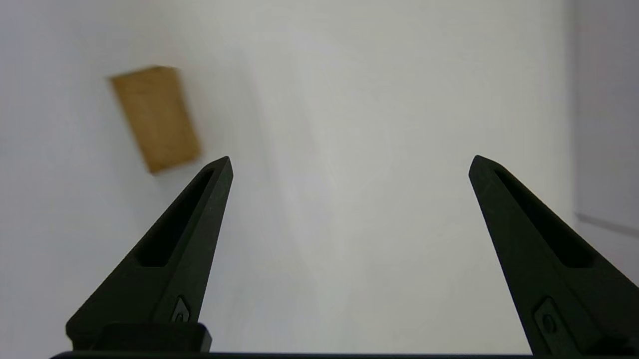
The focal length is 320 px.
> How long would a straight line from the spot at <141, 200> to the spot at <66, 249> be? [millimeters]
Roughly 64 mm
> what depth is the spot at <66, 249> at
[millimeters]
Roughly 243 mm
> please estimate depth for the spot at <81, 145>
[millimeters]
Roughly 236 mm
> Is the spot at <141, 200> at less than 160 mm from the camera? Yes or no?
No
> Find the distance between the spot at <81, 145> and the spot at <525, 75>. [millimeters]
Roughly 422 mm
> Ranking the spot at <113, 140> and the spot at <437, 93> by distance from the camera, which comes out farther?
The spot at <437, 93>
